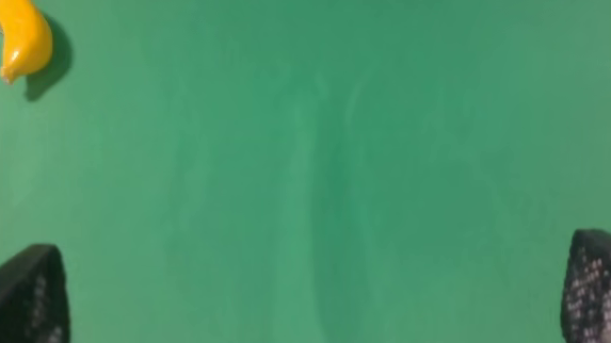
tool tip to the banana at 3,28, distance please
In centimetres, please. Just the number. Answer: 42.5
